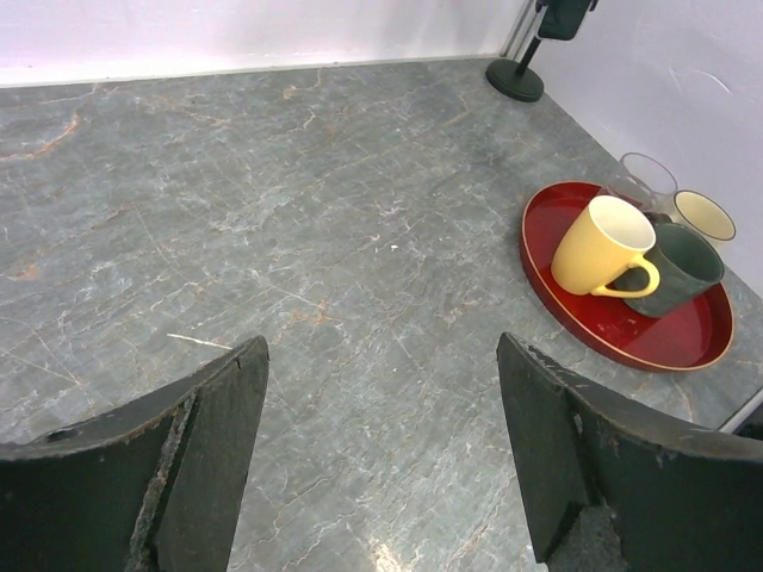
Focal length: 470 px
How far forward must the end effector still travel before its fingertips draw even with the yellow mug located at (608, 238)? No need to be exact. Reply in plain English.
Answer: Along where the gripper points, the separation between its tips and the yellow mug located at (608, 238) is 27 cm.
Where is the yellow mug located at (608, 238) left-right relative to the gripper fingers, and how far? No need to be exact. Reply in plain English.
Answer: Lining my fingers up with the yellow mug located at (608, 238) takes a sideways move of 23 cm right.
